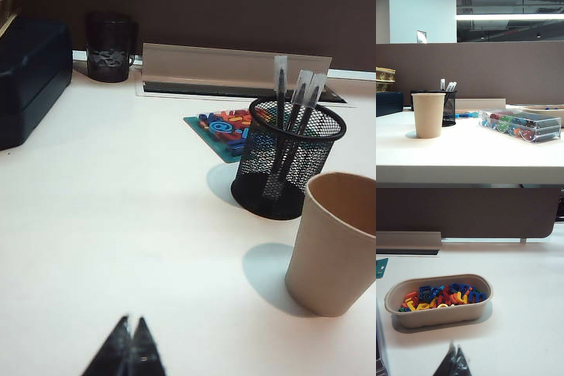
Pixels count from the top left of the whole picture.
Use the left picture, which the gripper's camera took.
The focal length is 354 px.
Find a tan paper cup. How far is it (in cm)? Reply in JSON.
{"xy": [351, 240], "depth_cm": 22.3}
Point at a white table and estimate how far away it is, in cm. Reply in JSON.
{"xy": [105, 236], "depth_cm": 32.2}
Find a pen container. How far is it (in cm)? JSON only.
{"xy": [287, 161], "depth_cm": 32.8}
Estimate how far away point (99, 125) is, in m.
0.49
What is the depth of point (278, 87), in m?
0.36
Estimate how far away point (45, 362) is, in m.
0.23
